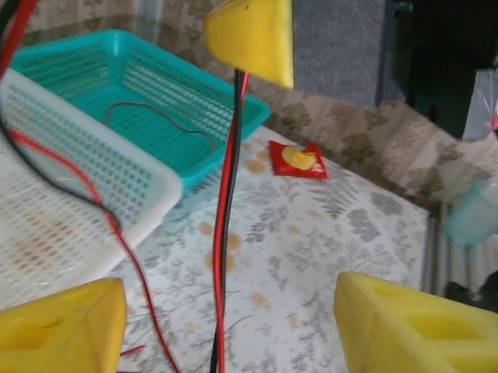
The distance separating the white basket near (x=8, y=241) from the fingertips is 40 centimetres.
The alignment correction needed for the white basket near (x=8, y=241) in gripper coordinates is 25 centimetres to the left and 19 centimetres down.
